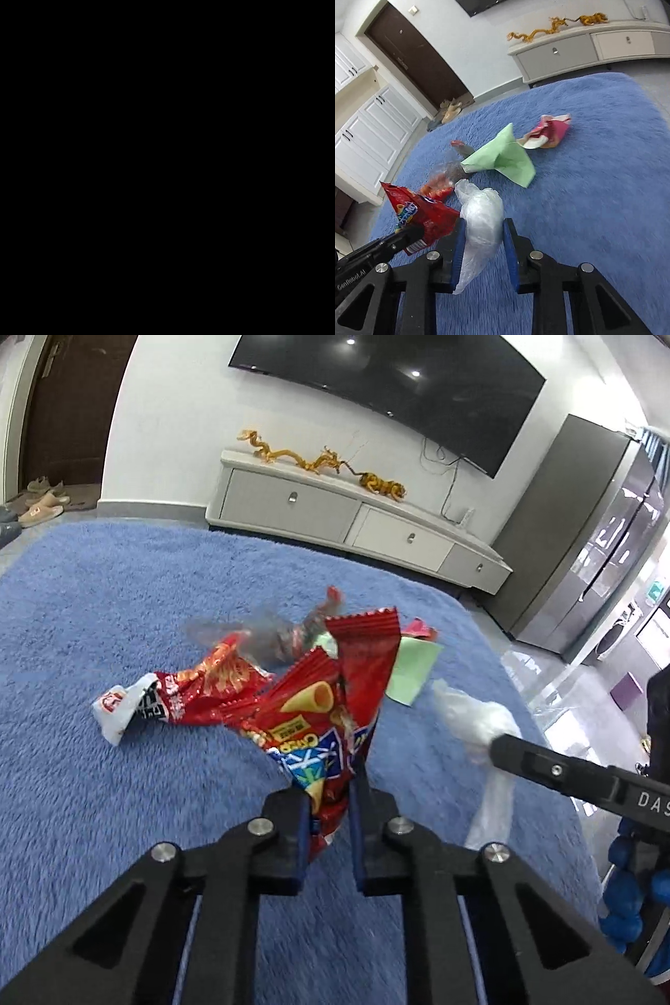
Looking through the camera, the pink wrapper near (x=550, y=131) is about 19 centimetres away.
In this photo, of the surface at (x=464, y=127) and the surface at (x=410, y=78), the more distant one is the surface at (x=410, y=78).
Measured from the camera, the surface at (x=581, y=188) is 15 centimetres away.
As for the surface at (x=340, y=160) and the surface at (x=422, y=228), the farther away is the surface at (x=340, y=160).
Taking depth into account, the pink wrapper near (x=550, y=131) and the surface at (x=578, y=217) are 10 centimetres apart.
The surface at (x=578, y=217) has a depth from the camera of 14 centimetres.
